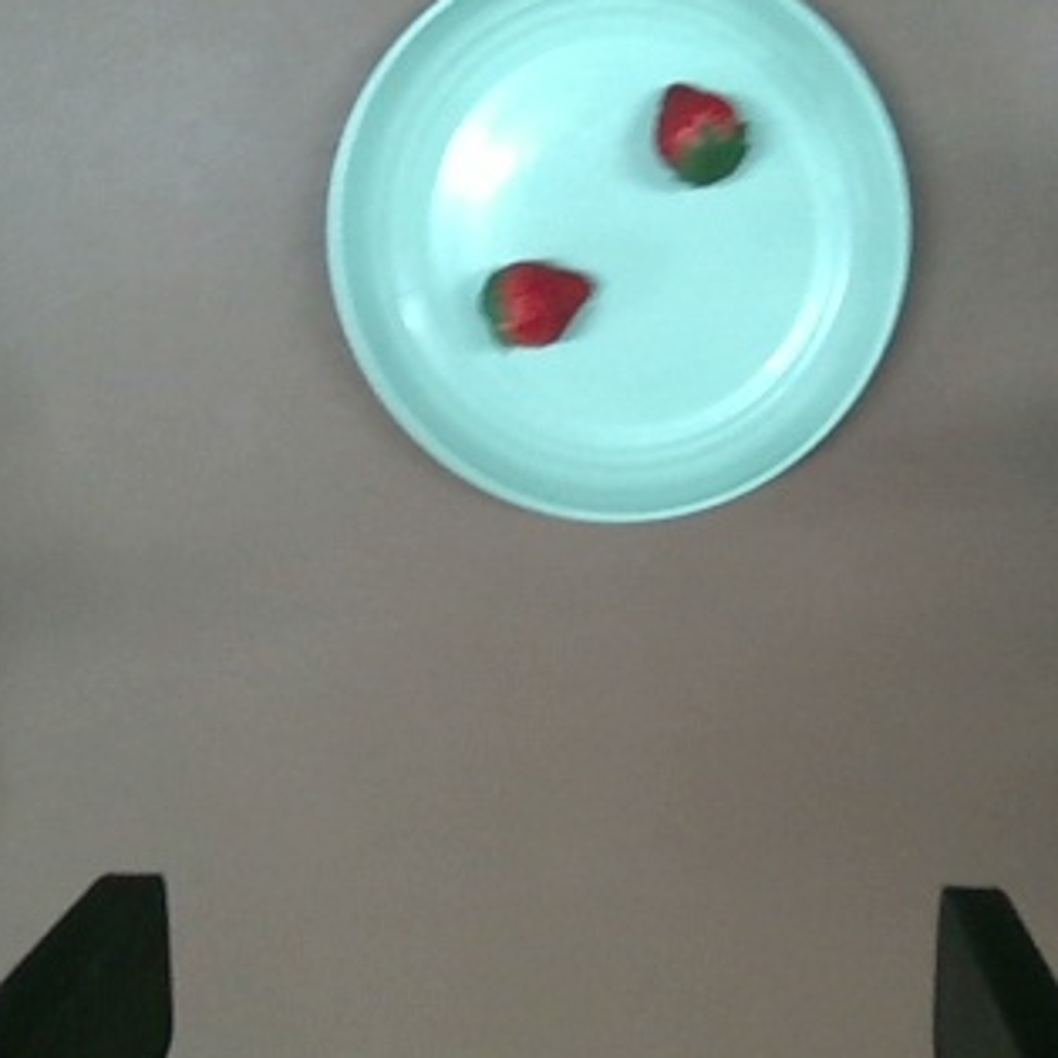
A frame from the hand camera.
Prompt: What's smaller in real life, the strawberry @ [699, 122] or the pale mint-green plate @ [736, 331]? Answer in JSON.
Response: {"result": "strawberry"}

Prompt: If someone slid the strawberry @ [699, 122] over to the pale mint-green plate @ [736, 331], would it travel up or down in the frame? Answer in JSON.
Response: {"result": "down"}

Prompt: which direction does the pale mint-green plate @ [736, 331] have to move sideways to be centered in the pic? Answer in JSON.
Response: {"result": "left"}

